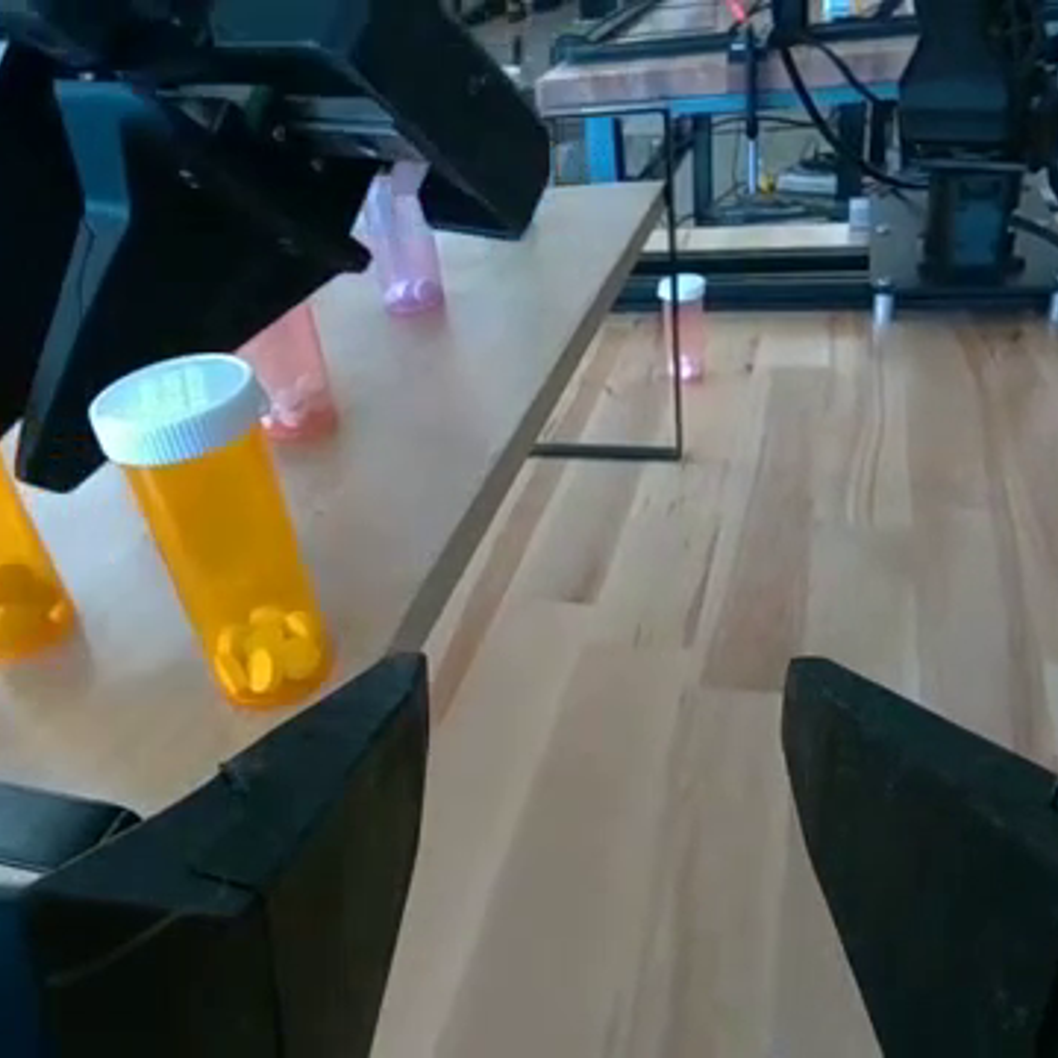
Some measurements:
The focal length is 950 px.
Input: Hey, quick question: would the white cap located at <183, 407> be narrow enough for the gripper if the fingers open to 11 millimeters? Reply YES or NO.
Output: NO
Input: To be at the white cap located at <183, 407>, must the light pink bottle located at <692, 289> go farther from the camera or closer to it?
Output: closer
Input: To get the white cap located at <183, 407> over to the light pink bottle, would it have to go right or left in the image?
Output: right
